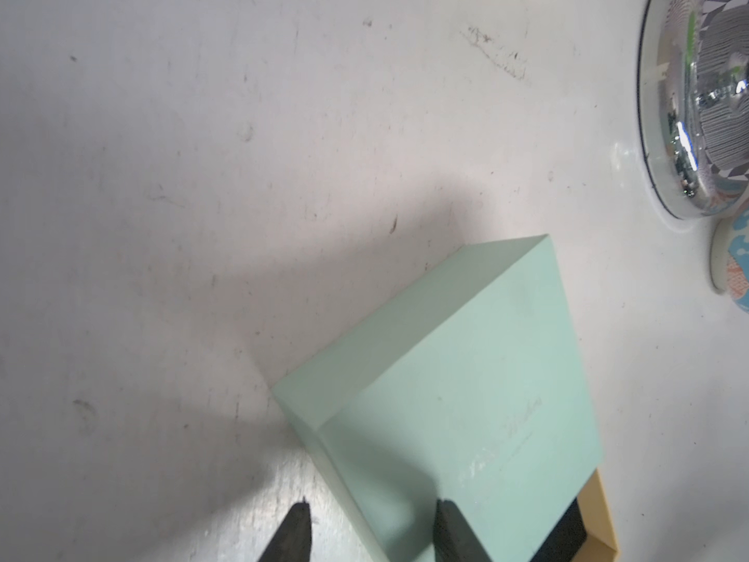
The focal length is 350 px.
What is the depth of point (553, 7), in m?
0.165
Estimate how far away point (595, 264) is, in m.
0.196
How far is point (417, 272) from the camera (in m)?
0.131
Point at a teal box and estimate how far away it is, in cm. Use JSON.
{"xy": [440, 403], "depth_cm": 9.2}
